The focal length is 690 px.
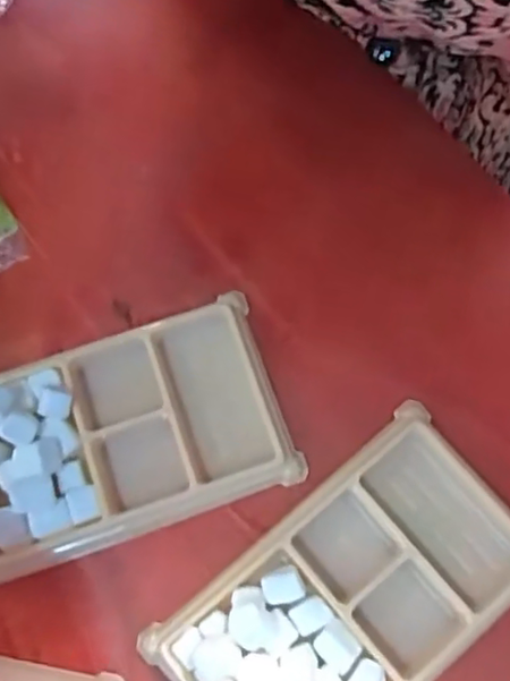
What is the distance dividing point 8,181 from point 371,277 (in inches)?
6.36

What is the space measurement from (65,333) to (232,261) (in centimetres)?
7.5

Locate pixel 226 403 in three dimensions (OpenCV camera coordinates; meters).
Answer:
(-0.011, 0.025, 0.276)

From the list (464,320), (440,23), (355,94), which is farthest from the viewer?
(355,94)

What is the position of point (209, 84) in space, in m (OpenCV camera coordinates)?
(-0.021, -0.118, 0.326)

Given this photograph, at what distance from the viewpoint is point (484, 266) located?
0.941 feet

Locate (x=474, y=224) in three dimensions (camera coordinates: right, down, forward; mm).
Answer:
(92, -48, 294)

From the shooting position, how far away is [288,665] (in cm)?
24.0

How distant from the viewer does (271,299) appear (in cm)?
28.8

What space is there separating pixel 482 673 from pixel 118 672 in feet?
0.432

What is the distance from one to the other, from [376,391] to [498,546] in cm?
7.4

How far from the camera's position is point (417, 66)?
0.321 m

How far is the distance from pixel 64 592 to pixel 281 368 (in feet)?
0.393

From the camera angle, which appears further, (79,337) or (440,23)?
(79,337)

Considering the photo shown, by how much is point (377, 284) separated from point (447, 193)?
51 mm

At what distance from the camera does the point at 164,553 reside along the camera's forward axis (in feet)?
0.856

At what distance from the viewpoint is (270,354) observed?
11.15 inches

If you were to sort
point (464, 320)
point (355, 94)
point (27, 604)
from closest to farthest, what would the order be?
point (27, 604) < point (464, 320) < point (355, 94)

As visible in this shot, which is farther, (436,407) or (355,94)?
(355,94)

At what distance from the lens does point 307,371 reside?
28.2cm

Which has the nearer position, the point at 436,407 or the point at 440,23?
the point at 440,23

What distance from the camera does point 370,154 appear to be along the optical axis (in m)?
0.306

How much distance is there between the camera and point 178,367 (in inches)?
11.02
